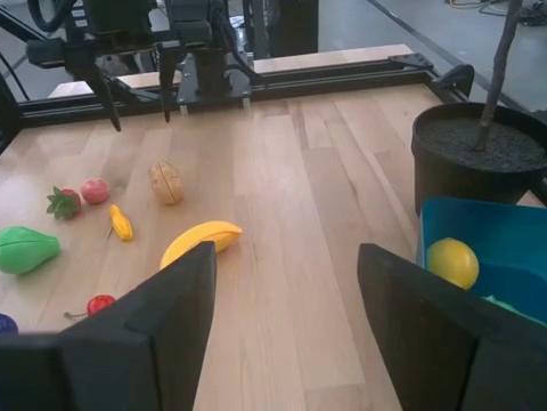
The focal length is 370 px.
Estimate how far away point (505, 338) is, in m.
0.057
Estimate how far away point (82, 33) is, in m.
0.361
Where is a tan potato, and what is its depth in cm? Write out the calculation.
Location: (166, 182)
Endpoints: (161, 161), (171, 204)
Span in pixels = sqrt((171 - 161)^2 + (204 - 161)^2) = 44 px
Real span ≈ 5.5 cm
Depth = focal length * real span / span in pixels = 370 * 5.5 / 44 = 46.2 cm
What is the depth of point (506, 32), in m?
0.282
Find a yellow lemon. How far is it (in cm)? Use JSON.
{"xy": [452, 258], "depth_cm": 30.5}
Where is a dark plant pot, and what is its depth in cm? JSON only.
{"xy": [445, 178], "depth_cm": 32.4}
